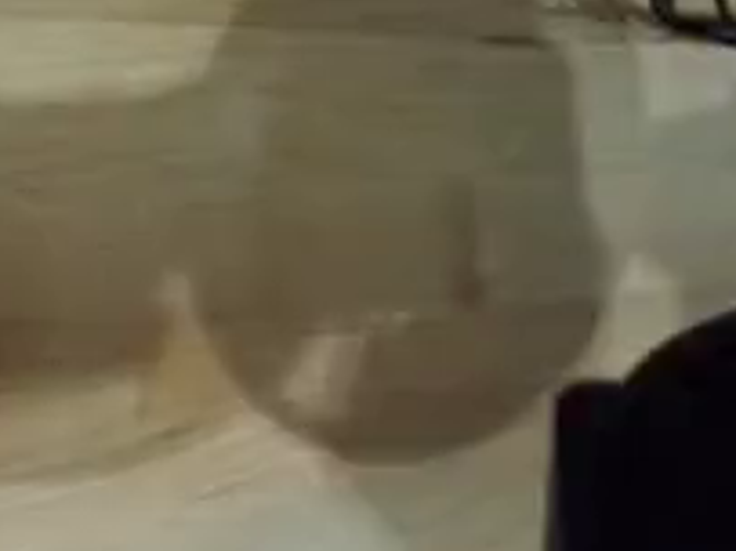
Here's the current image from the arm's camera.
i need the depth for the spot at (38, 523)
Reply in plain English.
Along the camera's viewing axis, the spot at (38, 523) is 0.371 m out.
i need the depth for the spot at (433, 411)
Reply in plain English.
Along the camera's viewing axis, the spot at (433, 411) is 0.444 m out.
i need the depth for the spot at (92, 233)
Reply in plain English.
Along the camera's viewing axis, the spot at (92, 233) is 0.366 m out.
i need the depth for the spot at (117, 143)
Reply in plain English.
Along the camera's viewing axis, the spot at (117, 143) is 0.365 m out.
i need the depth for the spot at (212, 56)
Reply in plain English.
Along the camera's viewing axis, the spot at (212, 56) is 0.376 m out.
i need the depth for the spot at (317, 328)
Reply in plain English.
Along the camera's viewing axis, the spot at (317, 328) is 0.411 m out.
